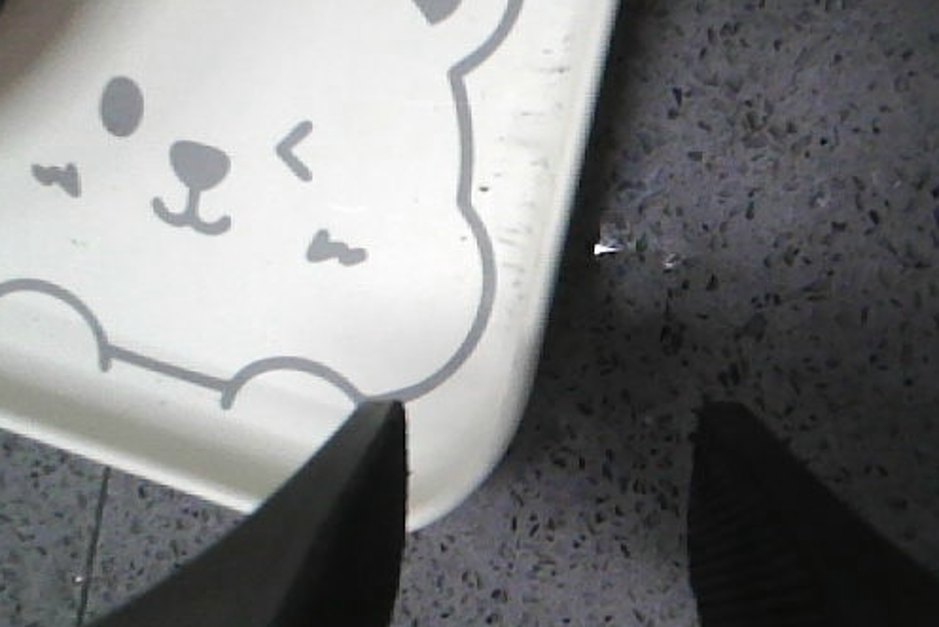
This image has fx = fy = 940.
1. Left or right: which way must the jaws travel to line up with the tray?
left
2. Would the gripper still be short of the tray after advancing 100 millimetres in the direction it points?
no
3. Up-down offset from the TCP line to the tray, per the wrist camera in millimeters?
38 up
